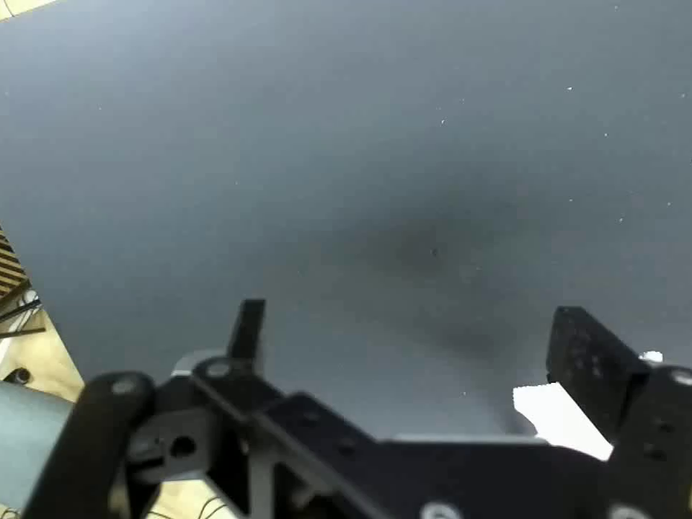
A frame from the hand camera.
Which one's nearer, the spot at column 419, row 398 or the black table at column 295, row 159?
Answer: the black table at column 295, row 159
